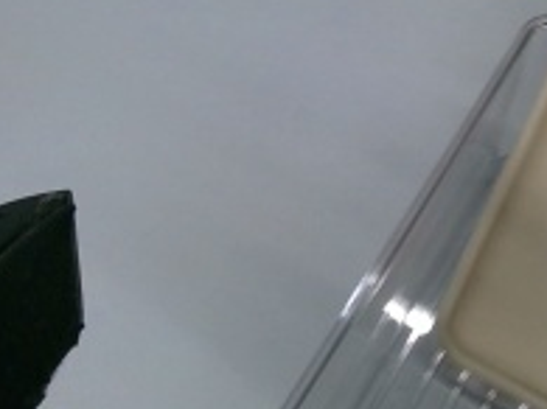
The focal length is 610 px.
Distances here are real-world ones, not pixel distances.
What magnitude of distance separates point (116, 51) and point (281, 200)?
0.390ft

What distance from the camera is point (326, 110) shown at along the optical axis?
25.8 cm

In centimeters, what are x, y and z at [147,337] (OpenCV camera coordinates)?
(-4.4, 4.7, 22.4)

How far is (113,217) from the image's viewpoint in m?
0.25

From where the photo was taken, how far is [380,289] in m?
0.22

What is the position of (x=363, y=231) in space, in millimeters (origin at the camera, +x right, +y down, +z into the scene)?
(34, 10, 229)

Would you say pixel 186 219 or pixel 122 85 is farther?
pixel 122 85

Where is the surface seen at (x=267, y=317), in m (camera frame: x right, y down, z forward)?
(-0.001, 0.040, 0.220)

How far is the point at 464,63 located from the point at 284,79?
0.08 metres

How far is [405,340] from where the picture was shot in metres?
0.21

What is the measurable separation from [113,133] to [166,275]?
0.07 meters

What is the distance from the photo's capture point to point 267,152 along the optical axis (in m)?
0.25

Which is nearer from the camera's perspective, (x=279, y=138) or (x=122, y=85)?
(x=279, y=138)

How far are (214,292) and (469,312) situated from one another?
9.0cm

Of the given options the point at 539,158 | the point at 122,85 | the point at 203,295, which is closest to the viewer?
the point at 539,158

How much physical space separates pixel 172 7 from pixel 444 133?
0.15 metres

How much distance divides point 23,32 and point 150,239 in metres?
0.14

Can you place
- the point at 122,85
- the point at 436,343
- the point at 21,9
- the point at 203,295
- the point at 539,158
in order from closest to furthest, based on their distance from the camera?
1. the point at 539,158
2. the point at 436,343
3. the point at 203,295
4. the point at 122,85
5. the point at 21,9

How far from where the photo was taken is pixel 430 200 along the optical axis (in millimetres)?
231

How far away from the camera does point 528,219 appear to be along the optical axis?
185 mm

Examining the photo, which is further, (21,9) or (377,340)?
(21,9)

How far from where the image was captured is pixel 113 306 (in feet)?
0.76

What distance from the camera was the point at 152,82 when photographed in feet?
0.92
